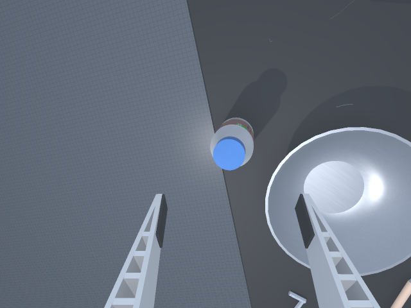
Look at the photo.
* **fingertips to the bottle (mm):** 107
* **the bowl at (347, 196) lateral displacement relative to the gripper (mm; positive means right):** +162
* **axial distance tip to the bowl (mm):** 117
